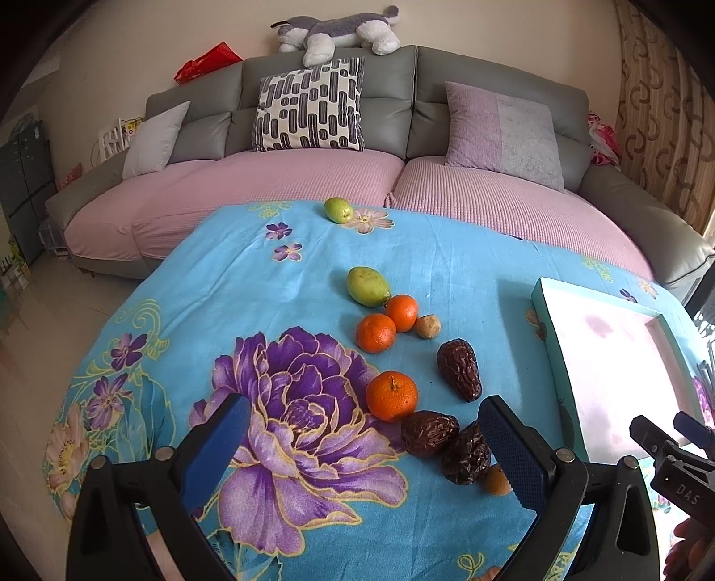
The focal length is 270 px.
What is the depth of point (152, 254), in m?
0.647
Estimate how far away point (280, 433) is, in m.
0.185
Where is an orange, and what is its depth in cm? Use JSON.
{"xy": [393, 396], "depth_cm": 18.7}
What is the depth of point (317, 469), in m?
0.169
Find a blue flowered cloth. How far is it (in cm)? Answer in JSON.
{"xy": [249, 309], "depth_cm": 27.1}
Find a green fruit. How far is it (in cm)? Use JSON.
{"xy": [368, 287], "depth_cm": 27.4}
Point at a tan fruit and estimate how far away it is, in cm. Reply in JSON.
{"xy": [428, 325], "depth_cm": 24.9}
